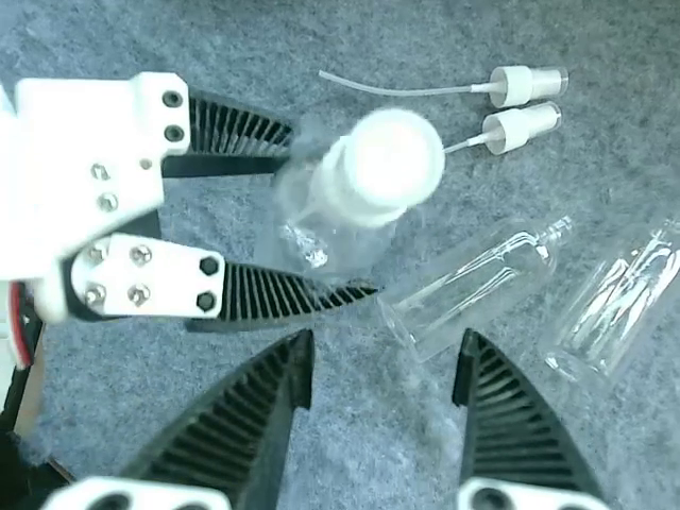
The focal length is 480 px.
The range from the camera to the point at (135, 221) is 5 inches.
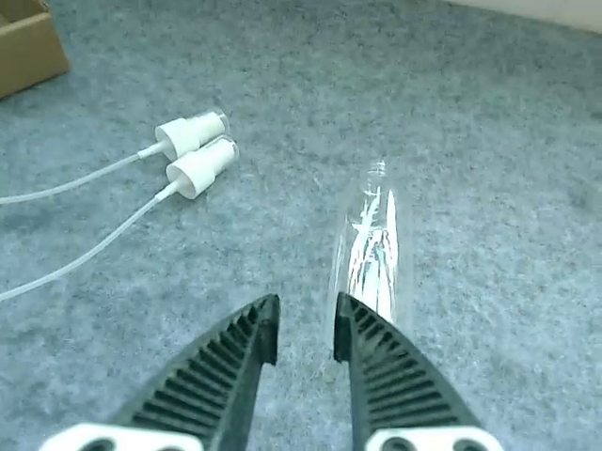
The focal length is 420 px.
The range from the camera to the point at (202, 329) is 8 inches.
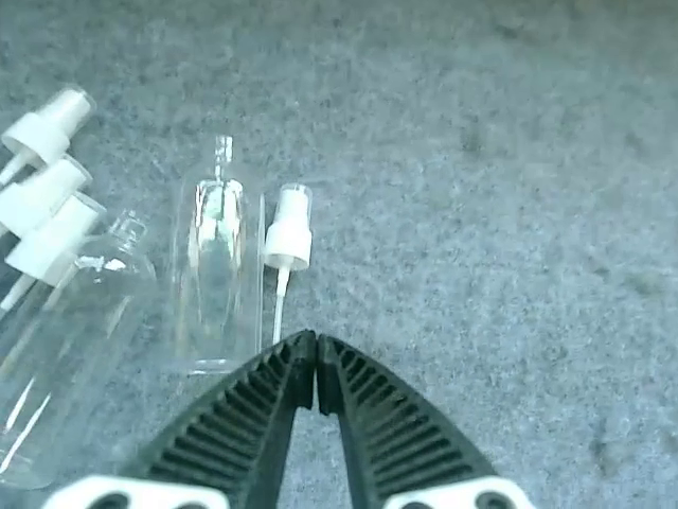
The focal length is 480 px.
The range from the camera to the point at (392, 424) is 4 inches.
